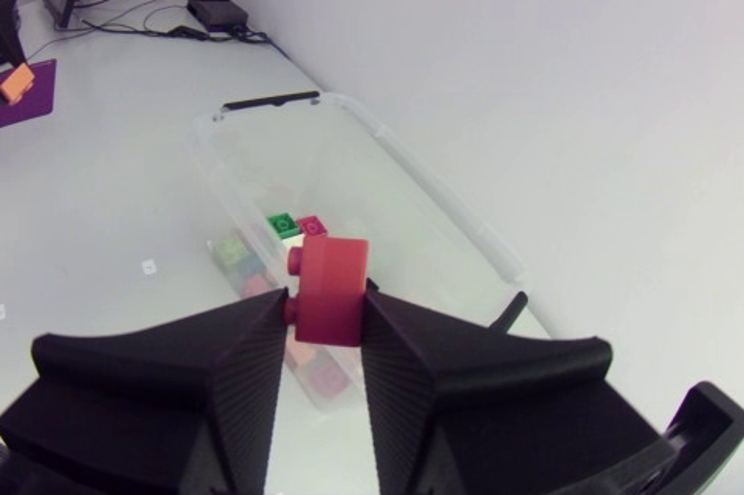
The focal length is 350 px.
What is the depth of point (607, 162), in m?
0.358
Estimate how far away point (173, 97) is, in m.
0.588
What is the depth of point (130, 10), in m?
0.855
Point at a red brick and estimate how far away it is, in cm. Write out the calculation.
Pixel: (329, 287)
Opposite edges: (322, 343), (328, 238)
Size in pixels = √((328 - 322)² + (343 - 238)²) = 105 px
Real size ≈ 3.1 cm
Distance = focal length · real size / size in pixels = 350 · 3.1 / 105 = 10.3 cm
